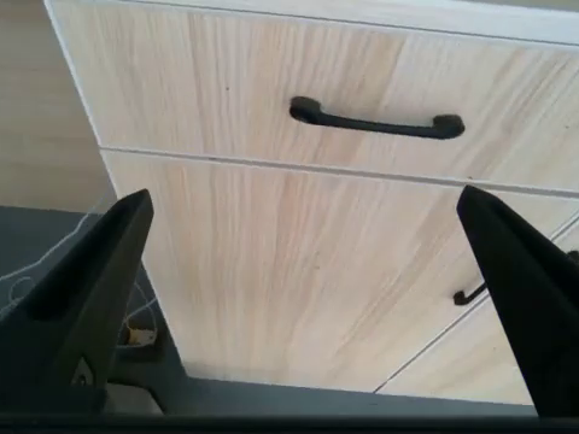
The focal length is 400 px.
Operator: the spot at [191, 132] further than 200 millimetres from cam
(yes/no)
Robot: Yes
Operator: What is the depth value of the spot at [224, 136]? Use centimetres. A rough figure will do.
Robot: 33 centimetres
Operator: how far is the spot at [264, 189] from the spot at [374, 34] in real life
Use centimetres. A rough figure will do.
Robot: 18 centimetres
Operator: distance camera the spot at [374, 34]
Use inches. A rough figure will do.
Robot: 10 inches
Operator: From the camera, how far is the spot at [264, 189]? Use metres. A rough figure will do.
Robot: 0.39 metres
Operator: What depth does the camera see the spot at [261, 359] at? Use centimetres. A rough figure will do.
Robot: 81 centimetres
